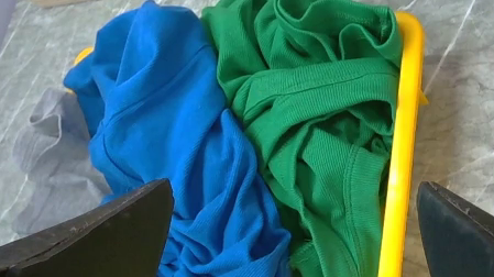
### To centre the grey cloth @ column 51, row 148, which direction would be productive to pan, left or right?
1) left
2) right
1

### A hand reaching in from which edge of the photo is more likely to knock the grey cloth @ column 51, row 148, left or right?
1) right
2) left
2

